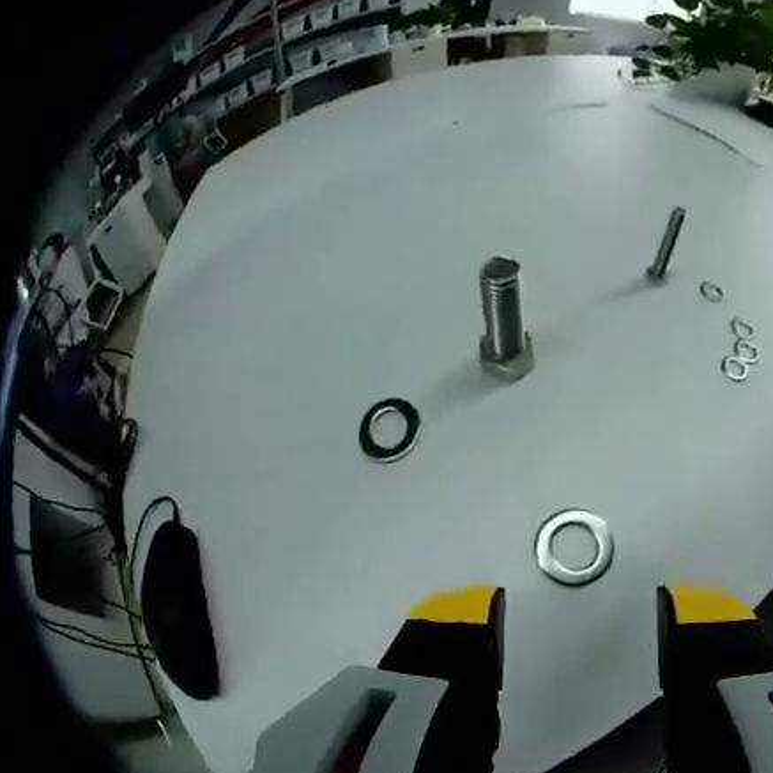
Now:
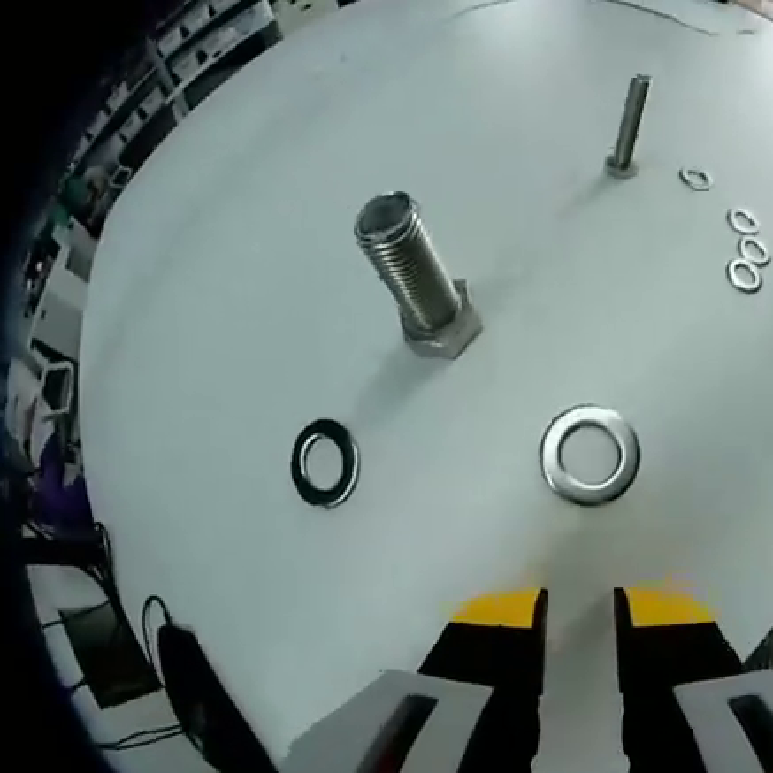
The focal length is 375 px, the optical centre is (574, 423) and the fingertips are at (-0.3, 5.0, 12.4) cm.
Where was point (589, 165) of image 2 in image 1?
[633, 268]
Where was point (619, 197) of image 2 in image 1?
[651, 297]
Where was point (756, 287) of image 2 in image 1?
[743, 378]
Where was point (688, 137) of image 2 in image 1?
[715, 256]
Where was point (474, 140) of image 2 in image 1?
[552, 228]
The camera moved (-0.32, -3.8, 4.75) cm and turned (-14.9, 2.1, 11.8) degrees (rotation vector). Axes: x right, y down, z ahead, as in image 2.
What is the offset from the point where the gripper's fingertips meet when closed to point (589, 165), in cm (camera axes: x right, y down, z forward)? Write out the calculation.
In image 1: (633, 268)
Lens distortion: too large to triangulate
Estimated depth ≈ 16.5 cm
Right of the camera ≈ 0.8 cm
Down from the camera ≈ -13.7 cm
From the fingertips = (right, down, depth) - fingertips = (0.8, -13.7, 16.5) - (-0.3, 5.0, 12.4) = (1.1, -18.7, 4.1) cm
Between the fingers? no
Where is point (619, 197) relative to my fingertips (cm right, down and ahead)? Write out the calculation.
In image 1: (651, 297)
Lens distortion: too large to triangulate
Estimated depth ≈ 16.2 cm
Right of the camera ≈ 2.3 cm
Down from the camera ≈ -11.3 cm
From the fingertips = (right, down, depth) - fingertips = (2.3, -11.3, 16.2) - (-0.3, 5.0, 12.4) = (2.6, -16.3, 3.8) cm
Between the fingers? no
